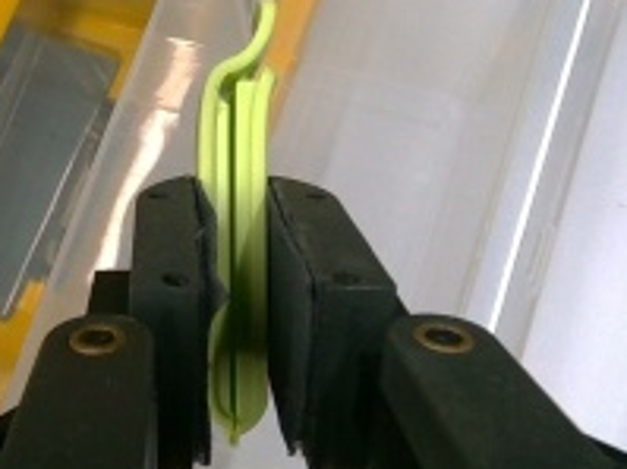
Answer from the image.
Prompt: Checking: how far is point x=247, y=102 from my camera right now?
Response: 0.089 meters

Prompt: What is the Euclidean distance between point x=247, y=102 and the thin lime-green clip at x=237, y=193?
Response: 0.012 meters

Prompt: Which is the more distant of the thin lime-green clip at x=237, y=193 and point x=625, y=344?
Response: point x=625, y=344

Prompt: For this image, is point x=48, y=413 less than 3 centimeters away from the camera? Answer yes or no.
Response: no

